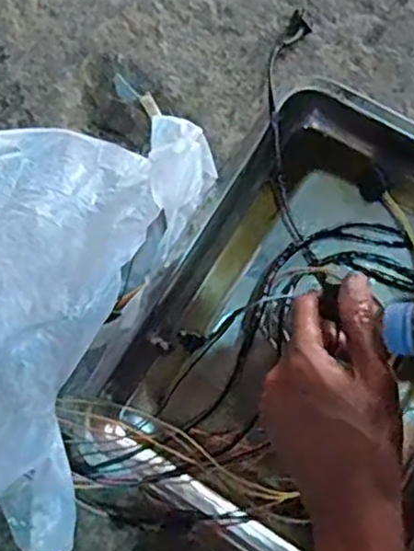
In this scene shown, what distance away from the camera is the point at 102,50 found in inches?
23.07

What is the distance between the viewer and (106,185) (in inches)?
20.11

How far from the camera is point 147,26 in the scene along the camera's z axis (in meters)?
0.589

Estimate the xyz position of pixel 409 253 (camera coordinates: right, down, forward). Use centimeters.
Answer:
(16.4, -1.9, 54.3)

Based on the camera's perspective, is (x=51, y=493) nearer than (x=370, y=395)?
No

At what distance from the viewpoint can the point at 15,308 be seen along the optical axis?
458mm

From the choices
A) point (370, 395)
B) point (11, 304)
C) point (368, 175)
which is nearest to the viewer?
point (370, 395)

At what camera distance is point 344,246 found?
548 millimetres

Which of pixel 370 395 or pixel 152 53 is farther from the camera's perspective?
pixel 152 53

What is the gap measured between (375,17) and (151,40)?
205mm

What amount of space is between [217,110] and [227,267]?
14.0 centimetres

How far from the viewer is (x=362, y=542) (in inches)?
15.13

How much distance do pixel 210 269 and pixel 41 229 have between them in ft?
0.473

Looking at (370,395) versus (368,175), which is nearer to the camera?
(370,395)

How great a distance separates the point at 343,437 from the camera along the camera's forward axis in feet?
1.294

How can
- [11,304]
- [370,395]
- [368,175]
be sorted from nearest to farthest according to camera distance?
[370,395] → [11,304] → [368,175]

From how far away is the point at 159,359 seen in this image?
0.542 metres

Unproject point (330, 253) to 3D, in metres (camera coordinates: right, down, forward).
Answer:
(0.101, -0.019, 0.547)

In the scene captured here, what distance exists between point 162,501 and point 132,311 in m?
0.136

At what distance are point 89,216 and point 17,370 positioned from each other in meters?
0.125

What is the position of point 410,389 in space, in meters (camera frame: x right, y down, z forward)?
(0.160, 0.089, 0.538)

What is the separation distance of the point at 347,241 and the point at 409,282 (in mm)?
59

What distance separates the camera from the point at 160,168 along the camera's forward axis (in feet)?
1.486
